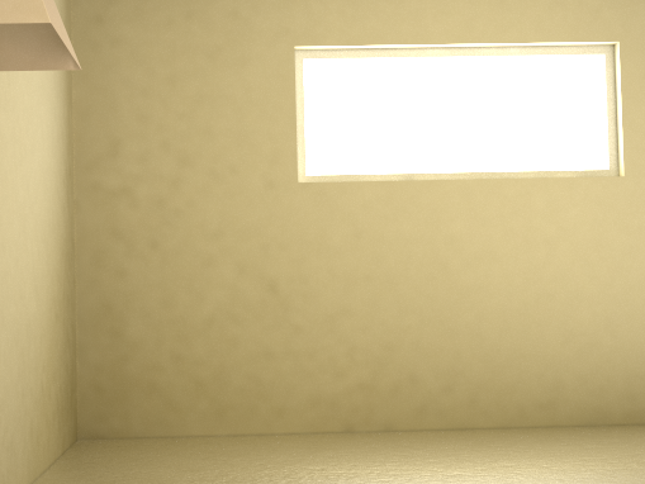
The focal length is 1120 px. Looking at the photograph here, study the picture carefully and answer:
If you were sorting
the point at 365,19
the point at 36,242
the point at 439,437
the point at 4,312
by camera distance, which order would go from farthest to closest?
the point at 365,19 > the point at 439,437 > the point at 36,242 > the point at 4,312

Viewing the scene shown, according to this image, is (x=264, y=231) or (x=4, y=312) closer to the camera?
(x=4, y=312)

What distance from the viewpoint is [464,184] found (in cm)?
698

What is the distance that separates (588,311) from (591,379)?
0.42m

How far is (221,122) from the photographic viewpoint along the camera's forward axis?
22.6 ft

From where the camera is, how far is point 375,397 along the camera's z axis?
271 inches

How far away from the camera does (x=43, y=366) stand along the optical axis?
18.1ft

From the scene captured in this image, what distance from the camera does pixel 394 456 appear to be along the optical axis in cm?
583

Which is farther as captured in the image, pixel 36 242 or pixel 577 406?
pixel 577 406

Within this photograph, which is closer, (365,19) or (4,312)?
(4,312)

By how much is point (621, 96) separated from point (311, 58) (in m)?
1.94

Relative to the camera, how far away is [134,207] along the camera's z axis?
268 inches

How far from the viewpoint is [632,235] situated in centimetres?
706

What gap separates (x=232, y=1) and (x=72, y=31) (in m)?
1.00

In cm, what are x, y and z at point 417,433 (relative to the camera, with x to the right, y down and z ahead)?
(57, 115, 675)

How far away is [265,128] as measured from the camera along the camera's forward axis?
6894 mm

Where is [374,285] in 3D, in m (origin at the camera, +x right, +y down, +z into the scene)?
(0.32, 0.27, 6.91)

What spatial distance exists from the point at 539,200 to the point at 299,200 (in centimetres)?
148

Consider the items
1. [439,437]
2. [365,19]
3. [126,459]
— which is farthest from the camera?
[365,19]

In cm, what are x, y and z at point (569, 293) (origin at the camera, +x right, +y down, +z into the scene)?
(152, 32, 701)

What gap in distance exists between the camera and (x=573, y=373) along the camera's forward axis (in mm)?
6983

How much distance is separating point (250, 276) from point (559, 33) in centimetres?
245

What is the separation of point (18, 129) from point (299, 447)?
240cm
